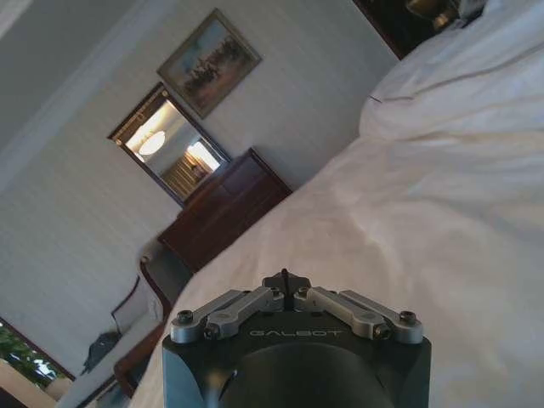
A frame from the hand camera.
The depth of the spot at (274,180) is 2.9 meters.
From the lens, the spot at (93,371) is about 3.0 meters away.
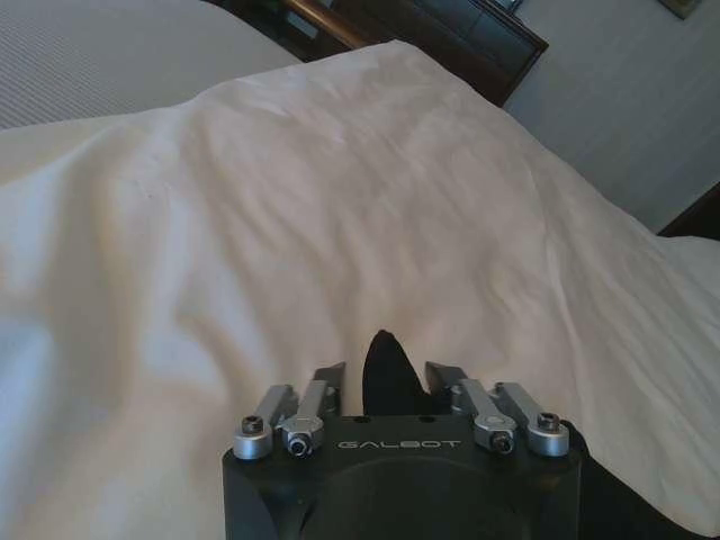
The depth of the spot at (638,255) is 0.8 meters.
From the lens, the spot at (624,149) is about 3.0 meters away.
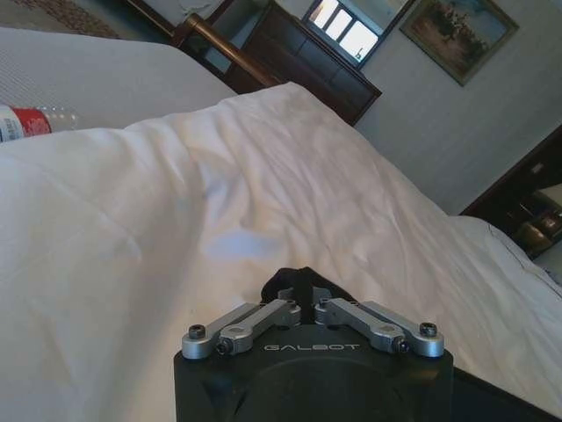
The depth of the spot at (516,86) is 3.2 meters.
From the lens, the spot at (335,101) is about 3.0 meters away.
